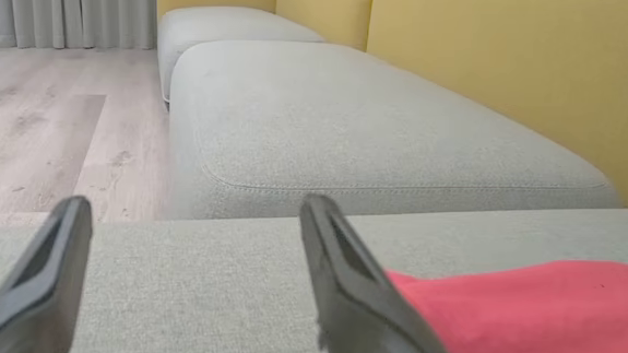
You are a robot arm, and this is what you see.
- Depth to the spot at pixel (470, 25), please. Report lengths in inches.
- The spot at pixel (470, 25) lies at roughly 46.8 in from the camera.
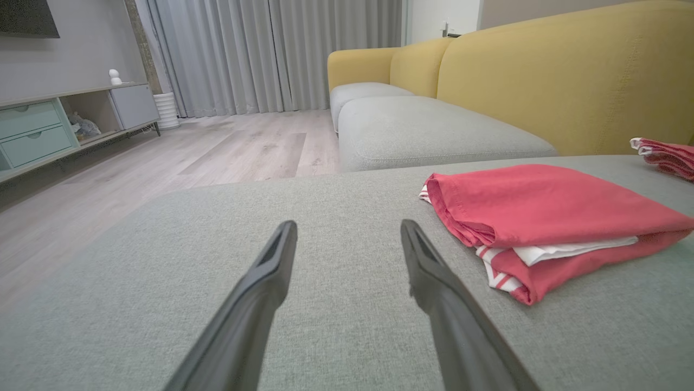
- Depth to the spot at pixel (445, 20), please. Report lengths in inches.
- The spot at pixel (445, 20) lies at roughly 79.5 in from the camera.
